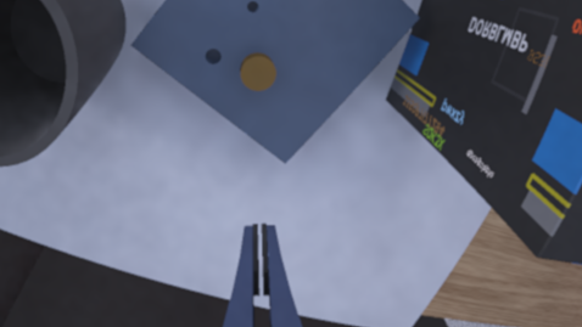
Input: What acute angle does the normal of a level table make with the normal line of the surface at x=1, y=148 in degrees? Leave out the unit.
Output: 90
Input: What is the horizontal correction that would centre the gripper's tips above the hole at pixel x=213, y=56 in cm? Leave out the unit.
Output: 3
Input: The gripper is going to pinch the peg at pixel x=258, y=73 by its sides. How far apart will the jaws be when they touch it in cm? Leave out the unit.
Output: 2
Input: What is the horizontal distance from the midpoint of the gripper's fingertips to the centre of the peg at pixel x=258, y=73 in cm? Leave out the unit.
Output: 2
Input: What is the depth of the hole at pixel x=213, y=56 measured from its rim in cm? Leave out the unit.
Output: 1
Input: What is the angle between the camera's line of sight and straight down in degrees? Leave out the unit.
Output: 27
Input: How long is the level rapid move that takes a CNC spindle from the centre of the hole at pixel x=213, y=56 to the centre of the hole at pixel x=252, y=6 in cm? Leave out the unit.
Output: 3
